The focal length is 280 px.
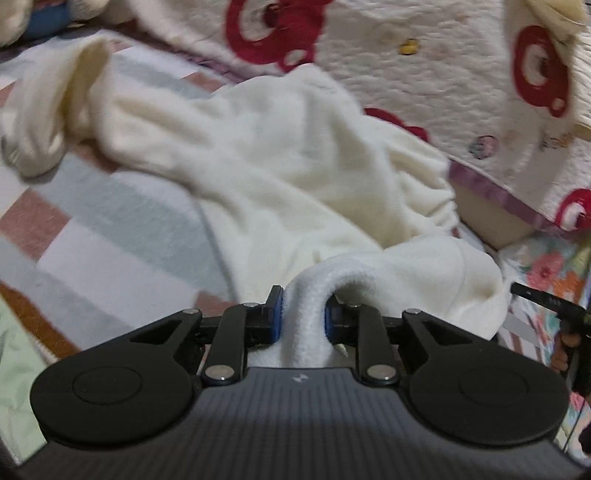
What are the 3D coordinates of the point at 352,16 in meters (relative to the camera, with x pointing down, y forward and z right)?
(-0.400, 0.401, 0.101)

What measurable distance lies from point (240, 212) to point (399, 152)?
239 mm

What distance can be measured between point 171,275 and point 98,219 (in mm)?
85

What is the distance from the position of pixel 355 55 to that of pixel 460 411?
0.564 meters

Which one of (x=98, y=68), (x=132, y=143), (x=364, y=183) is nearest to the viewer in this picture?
(x=98, y=68)

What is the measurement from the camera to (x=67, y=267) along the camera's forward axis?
0.156 metres

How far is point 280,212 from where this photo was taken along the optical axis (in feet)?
0.959

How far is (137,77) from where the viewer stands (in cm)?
35.0

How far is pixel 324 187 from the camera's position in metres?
0.318

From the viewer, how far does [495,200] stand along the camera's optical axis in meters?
0.576

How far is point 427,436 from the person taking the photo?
1.52 inches

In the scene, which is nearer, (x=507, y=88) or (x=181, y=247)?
(x=181, y=247)

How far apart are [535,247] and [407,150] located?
2.103 feet

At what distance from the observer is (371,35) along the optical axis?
1.384 ft

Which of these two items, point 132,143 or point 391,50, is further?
point 391,50

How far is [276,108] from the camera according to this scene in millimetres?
319

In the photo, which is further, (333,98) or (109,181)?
(333,98)

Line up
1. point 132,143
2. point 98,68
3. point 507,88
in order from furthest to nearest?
1. point 507,88
2. point 132,143
3. point 98,68

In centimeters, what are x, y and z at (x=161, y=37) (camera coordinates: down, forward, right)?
(-41.8, 44.4, -30.2)

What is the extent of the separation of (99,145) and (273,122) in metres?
0.206

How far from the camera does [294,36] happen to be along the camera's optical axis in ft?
1.470

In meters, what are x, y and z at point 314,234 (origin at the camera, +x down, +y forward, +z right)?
(0.007, 0.298, 0.017)

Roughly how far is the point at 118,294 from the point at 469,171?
685 mm
